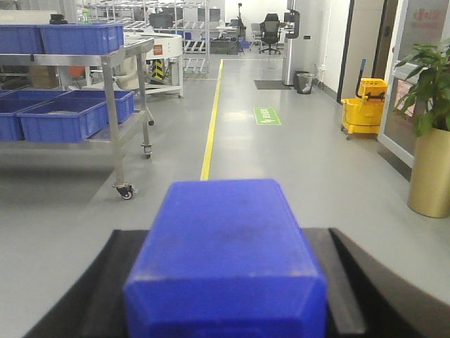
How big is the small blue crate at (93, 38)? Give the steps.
True span ≈ 43.1 cm
Endpoints: (43, 40), (123, 38)
Span in pixels = √((123 − 43)² + (40 − 38)²) = 80 px
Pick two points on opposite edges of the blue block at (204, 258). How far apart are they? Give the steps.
True span ≈ 3.9 cm
Endpoints: (137, 258), (315, 258)
Span in pixels = 315 − 137 = 178 px
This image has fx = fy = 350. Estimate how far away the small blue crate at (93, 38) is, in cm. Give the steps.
Distance = focal length × true span / span in pixels = 350 × 43.1 / 80 = 188.6 cm
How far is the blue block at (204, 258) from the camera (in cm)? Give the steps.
Distance = focal length × true span / span in pixels = 350 × 3.9 / 178 = 7.7 cm
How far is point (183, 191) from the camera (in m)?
0.108
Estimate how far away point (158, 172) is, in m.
2.507
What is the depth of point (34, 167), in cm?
256.2
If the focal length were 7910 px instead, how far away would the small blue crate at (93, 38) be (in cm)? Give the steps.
Distance = focal length × true span / span in pixels = 7910 × 43.1 / 80 = 4261.5 cm
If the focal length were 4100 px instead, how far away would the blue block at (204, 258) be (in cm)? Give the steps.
Distance = focal length × true span / span in pixels = 4100 × 3.9 / 178 = 89.8 cm
